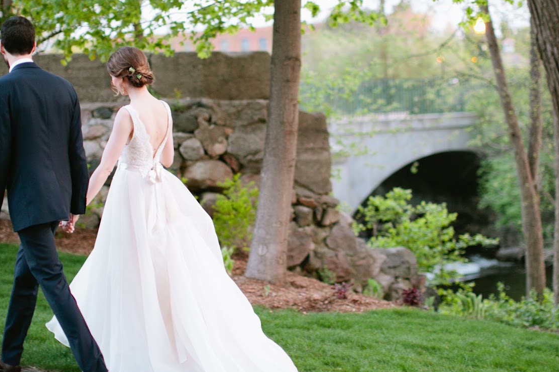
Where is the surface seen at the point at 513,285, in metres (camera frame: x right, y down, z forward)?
(6.50, 2.75, 18.59)

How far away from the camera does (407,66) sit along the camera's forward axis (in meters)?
28.6

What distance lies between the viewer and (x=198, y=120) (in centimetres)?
895

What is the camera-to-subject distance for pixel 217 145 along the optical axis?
29.6 feet

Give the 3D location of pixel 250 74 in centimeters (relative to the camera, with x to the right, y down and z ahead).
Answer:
(-39, -152, 924)

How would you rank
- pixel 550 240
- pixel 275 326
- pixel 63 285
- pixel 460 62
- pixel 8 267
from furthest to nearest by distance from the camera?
pixel 460 62 > pixel 550 240 > pixel 8 267 > pixel 275 326 > pixel 63 285

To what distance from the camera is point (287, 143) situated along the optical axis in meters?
7.22

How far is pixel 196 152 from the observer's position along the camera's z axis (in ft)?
29.1

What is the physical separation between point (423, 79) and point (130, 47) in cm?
1818

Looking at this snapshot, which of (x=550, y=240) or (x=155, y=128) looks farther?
(x=550, y=240)

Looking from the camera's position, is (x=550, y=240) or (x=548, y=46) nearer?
(x=548, y=46)

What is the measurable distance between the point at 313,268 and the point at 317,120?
208 centimetres

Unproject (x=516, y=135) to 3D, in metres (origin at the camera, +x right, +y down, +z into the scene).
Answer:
(4.44, -0.94, 12.48)

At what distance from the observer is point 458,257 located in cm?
1177

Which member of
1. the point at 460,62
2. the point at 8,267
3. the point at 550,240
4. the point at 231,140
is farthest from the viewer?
the point at 460,62

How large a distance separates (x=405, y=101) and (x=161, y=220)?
18.9 metres

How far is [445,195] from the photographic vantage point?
29396mm

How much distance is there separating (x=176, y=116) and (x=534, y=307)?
505 centimetres

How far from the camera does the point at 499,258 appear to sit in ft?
74.6

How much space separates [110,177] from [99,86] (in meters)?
1.24

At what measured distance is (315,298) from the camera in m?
7.04

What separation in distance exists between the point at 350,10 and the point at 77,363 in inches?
230
